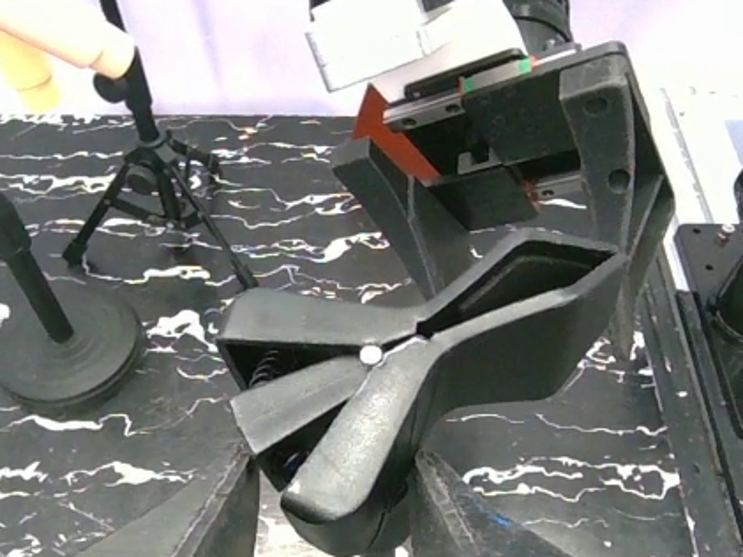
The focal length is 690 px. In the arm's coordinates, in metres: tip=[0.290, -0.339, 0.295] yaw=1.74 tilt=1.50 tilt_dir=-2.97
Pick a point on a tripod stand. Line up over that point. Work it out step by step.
Tripod stand: at (156, 168)
Spot straight below the gripper: (333, 461)
Gap right in the image ≈ -0.137 m
Gap up in the image ≈ 0.342 m
Image right, in the arm's axes = (cos(yaw), sin(yaw)) = (cos(1.74), sin(1.74)) = (-0.168, 0.986)
Image up, in the arm's axes = (-sin(yaw), cos(yaw)) = (-0.986, -0.168)
Move = gap right × image right + gap up × image up = -0.137 × (-0.168, 0.986) + 0.342 × (-0.986, -0.168) = (-0.314, -0.193) m
New position = tip + move = (0.290, -0.339) + (-0.314, -0.193) = (-0.024, -0.532) m
Length of the move = √((-0.314)² + (-0.193)²) = 0.369 m
Already lined up (within 0.02 m)? 0.369 ≥ 0.02, so no
